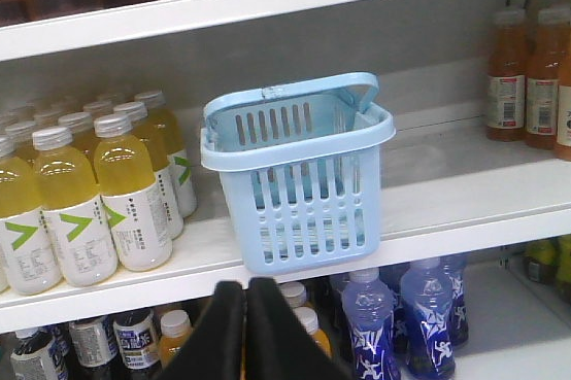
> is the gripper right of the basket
nope
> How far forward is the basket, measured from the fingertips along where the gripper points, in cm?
35.4 centimeters
